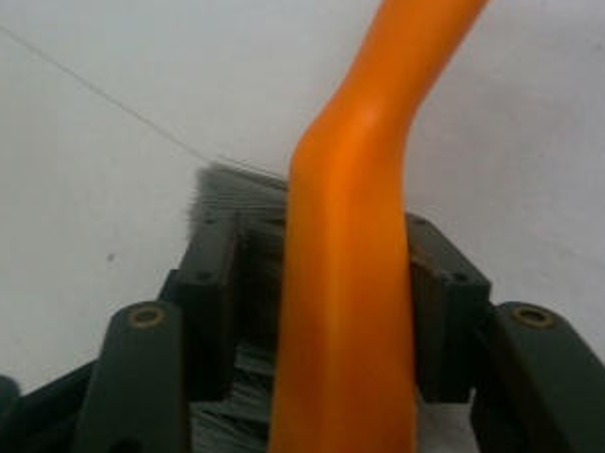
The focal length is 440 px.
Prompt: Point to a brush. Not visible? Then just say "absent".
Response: (x=350, y=282)

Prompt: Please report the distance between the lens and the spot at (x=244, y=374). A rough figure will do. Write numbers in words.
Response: Eleven centimetres.

